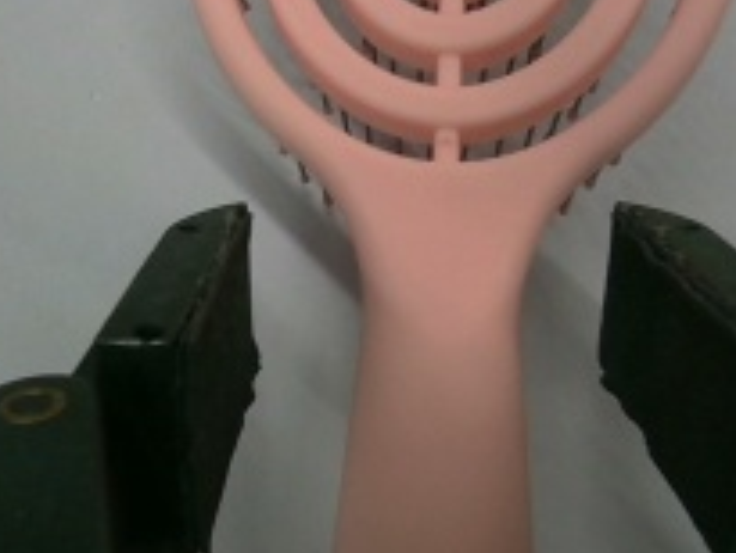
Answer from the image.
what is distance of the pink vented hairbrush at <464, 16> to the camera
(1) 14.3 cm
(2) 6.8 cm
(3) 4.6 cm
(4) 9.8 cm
(4)
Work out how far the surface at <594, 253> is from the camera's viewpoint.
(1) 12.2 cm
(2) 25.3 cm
(1)
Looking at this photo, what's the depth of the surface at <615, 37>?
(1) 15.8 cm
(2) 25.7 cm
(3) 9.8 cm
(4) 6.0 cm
(3)
